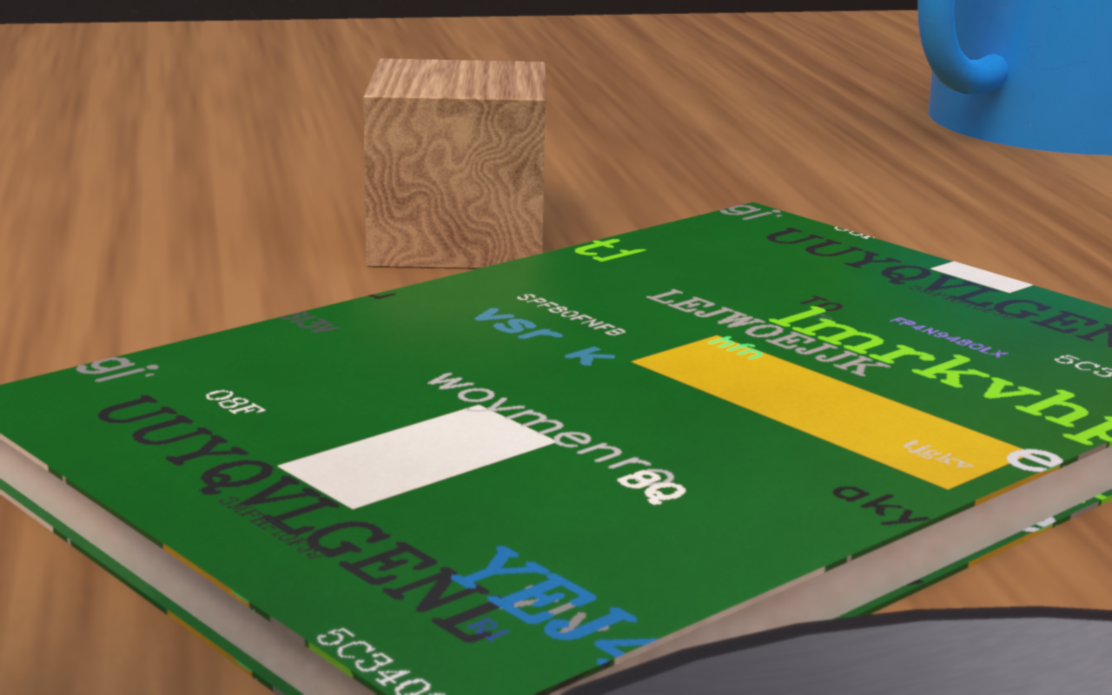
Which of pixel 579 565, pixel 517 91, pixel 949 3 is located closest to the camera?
pixel 579 565

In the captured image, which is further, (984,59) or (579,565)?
(984,59)

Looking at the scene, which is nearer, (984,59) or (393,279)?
(393,279)

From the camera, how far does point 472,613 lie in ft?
0.818

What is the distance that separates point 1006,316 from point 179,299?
0.175m

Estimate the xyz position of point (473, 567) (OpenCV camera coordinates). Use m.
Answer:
(-0.012, 0.031, 0.262)

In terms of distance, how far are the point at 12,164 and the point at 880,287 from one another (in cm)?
25.1

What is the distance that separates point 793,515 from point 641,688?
0.078 meters

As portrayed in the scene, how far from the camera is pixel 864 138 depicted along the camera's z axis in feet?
1.823

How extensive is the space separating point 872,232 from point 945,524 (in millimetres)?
187

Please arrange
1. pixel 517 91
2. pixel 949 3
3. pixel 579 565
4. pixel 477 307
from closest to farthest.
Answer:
pixel 579 565 < pixel 477 307 < pixel 517 91 < pixel 949 3

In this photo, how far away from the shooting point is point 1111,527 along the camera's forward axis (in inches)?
12.04

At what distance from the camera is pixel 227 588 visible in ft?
0.838

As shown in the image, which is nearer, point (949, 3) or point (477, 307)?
point (477, 307)

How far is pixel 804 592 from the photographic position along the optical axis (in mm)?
266

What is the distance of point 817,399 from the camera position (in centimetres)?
32.5

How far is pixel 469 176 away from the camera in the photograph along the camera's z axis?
1.379 ft

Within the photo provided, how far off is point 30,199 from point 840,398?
24.2 centimetres

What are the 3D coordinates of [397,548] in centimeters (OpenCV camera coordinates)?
(-2.3, 2.9, 26.7)

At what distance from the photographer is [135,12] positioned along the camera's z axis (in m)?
2.960

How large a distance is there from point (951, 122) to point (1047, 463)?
11.13 inches

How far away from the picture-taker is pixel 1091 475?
1.024ft

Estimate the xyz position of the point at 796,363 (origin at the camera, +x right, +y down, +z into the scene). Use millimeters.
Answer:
(44, 3, 342)
